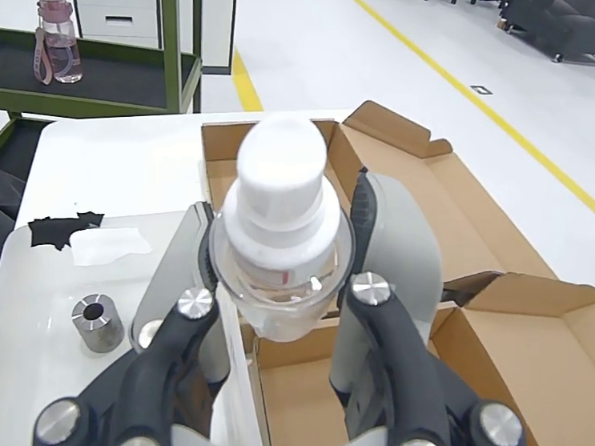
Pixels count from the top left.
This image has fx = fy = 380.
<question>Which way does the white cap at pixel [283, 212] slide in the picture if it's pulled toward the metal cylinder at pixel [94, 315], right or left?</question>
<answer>left</answer>
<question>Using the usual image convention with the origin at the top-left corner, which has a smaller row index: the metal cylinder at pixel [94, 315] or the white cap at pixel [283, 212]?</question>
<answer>the white cap</answer>
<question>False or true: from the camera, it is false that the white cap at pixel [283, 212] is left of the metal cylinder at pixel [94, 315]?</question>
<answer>true</answer>
